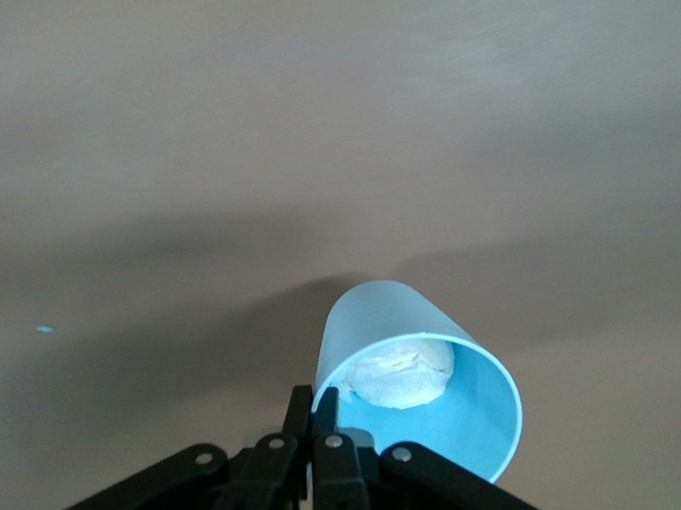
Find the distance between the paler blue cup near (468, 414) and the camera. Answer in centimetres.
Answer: about 16.1 cm
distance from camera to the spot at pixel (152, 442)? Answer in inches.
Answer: about 11.9 in
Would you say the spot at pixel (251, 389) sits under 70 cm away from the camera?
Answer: yes
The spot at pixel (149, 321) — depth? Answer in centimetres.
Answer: about 27.6 cm
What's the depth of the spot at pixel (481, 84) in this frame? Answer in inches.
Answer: about 9.3 in
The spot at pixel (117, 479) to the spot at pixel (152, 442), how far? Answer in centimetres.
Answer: about 4.7 cm
